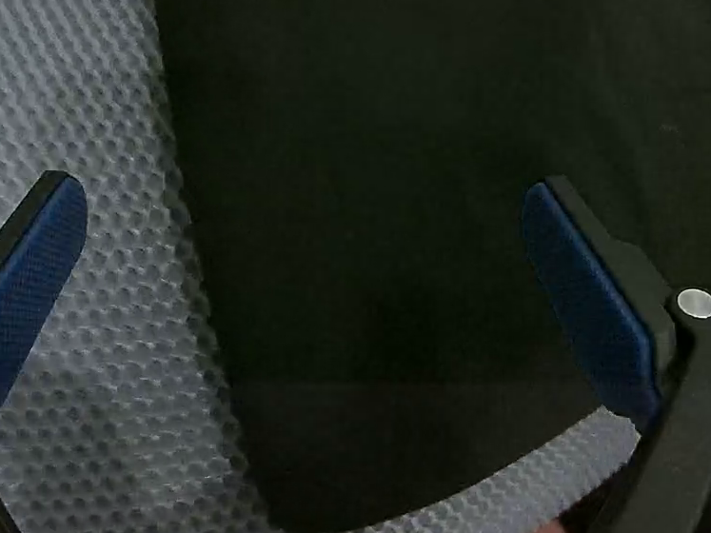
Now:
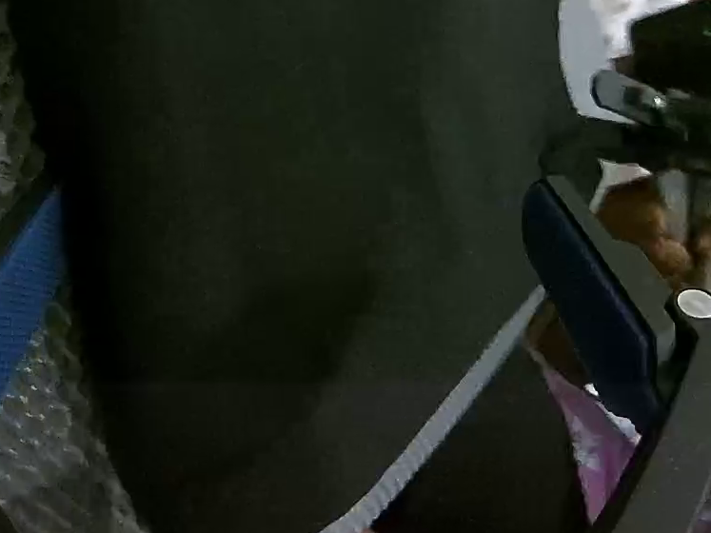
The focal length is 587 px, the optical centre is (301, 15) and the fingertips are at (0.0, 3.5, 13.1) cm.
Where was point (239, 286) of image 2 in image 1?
[341, 302]
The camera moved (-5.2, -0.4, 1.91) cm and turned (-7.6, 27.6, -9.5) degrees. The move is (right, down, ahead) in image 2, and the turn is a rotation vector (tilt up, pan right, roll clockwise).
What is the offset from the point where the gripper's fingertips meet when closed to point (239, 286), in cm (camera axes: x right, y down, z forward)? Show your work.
Same point in image 1: (341, 302)
Lens distortion: large, but it mostly cancels out here
Without the rotation = (341, 302) rotated by (7.6, -27.6, 9.5) degrees = (4, 213)
Shift in x = 4 − 239 = -235 px
Pixels from centre = 4 − 301 = -297 px
Depth = (focal length × move right − pixels from centre × move ahead) ÷ shift = (587 × (-5.2) − (-297) × 1.91) ÷ (-235) = (-3052.4 − (-567.27)) ÷ (-235) = -2485.13 ÷ (-235) = 10.6 cm
Right of the camera ≈ -1.2 cm
Down from the camera ≈ 5.3 cm
From the fingertips = (right, down, depth) − fingertips = (-1.2, 5.3, 10.6) − (0.0, 3.5, 13.1) = (-1.2, 1.8, -2.5) cm
Between the fingers? maybe
